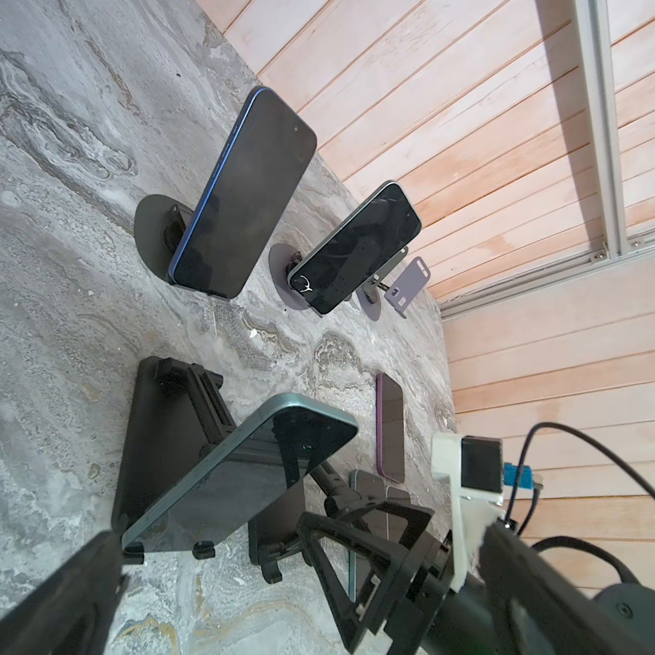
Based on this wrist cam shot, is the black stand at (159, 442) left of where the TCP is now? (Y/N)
Y.

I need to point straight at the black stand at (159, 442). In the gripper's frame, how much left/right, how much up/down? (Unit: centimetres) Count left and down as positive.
[10.0, 9.4]

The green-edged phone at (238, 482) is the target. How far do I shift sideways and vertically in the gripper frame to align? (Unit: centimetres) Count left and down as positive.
[3.4, 7.2]

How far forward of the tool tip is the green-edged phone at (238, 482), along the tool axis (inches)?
3.3

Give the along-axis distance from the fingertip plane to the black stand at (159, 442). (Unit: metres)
0.139

